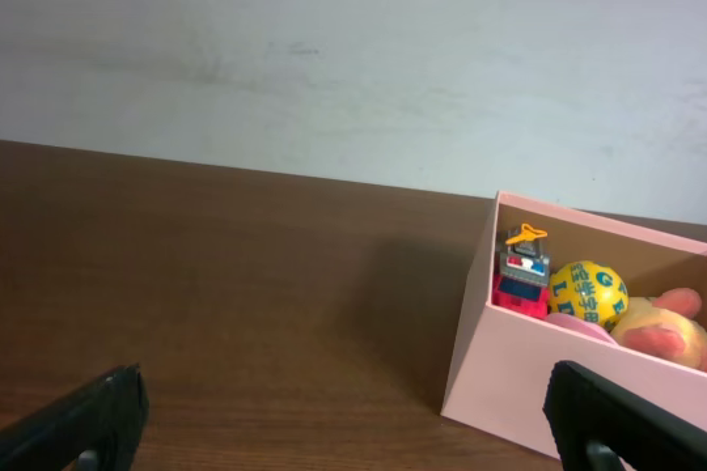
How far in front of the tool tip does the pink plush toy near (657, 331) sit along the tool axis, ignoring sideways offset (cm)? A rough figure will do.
Approx. 17 cm.
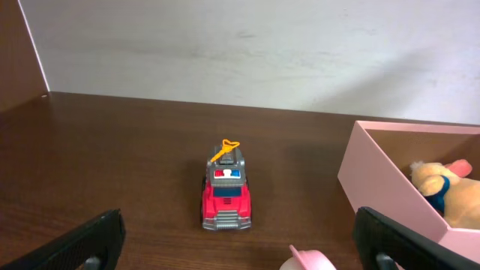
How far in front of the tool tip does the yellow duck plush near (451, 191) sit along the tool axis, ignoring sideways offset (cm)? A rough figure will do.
Approx. 17 cm.
